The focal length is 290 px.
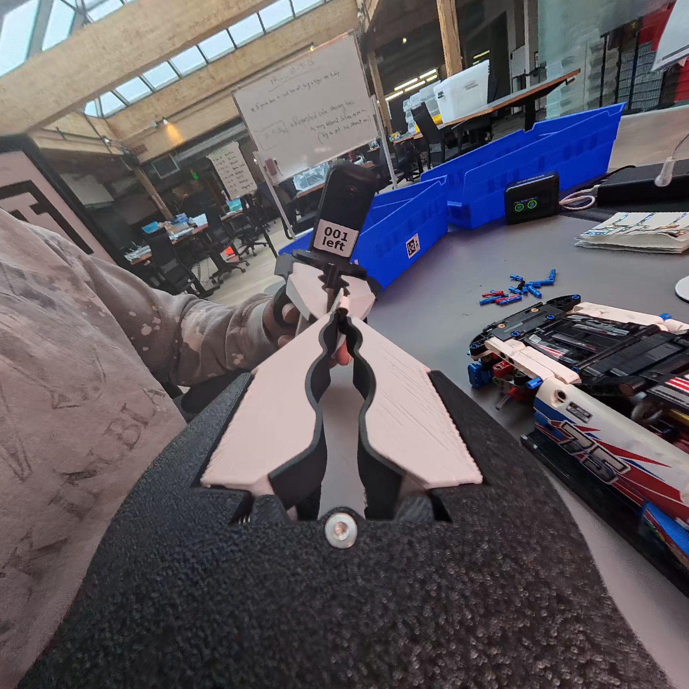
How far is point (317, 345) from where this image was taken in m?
0.109

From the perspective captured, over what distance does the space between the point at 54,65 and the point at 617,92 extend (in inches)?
291.07

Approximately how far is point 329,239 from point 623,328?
236 millimetres

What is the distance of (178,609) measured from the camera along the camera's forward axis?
0.043 metres

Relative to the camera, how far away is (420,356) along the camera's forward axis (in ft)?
1.026

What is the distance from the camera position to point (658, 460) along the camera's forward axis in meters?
0.126

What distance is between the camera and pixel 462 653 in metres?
0.039

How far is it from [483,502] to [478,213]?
0.591m

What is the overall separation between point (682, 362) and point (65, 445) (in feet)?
1.215

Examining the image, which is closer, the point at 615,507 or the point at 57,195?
the point at 615,507

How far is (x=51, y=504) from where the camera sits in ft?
0.621

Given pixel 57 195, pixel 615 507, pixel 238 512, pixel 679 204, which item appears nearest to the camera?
pixel 238 512

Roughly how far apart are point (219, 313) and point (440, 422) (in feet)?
1.182

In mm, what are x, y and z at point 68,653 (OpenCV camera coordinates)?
(-39, 44, 41)

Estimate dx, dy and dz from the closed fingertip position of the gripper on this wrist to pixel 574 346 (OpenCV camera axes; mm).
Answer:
(149, 16, 35)

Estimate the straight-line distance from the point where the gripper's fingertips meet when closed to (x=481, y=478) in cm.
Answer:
10.3

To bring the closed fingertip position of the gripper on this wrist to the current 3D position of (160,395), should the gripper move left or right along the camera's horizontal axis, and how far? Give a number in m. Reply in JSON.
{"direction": "left", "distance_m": 0.195}

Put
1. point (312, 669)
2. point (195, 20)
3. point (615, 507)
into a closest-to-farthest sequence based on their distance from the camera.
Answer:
point (312, 669) → point (615, 507) → point (195, 20)

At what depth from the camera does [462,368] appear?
10.82 inches

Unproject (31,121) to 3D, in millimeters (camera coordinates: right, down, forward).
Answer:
(-4357, -3105, 4018)

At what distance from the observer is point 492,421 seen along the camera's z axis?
0.078m

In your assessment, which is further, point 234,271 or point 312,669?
point 234,271

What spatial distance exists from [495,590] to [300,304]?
159 mm

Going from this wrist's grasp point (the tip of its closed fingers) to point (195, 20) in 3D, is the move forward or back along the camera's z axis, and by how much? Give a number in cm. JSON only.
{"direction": "forward", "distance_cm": 369.1}

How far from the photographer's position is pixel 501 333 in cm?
24.1

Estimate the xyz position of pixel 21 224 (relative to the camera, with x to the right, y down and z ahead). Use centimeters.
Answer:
(-31.1, -11.6, 27.9)

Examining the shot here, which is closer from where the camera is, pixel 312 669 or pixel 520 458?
pixel 312 669
